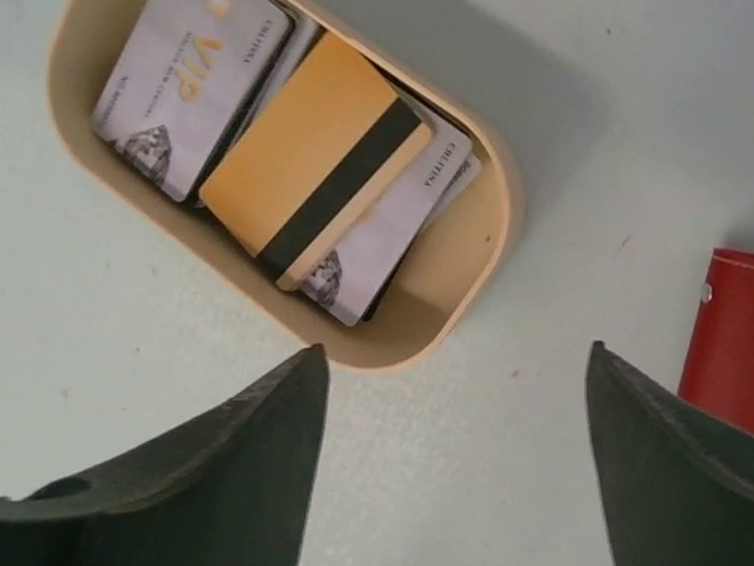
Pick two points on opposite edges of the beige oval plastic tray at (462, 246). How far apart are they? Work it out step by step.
Physical size ≈ 18.9 cm
Edges: (68, 2), (478, 292)
Size in the image = sqrt((478 - 68)^2 + (292 - 2)^2) = 502 px
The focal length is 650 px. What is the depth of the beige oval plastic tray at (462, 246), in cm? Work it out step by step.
Depth = focal length * physical size / size in the image = 650 * 18.9 / 502 = 24.5 cm
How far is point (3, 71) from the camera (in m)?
0.305
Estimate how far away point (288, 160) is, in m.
0.241
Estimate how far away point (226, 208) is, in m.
0.252
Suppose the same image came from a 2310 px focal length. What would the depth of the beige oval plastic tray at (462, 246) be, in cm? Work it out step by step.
Depth = focal length * physical size / size in the image = 2310 * 18.9 / 502 = 87.0 cm
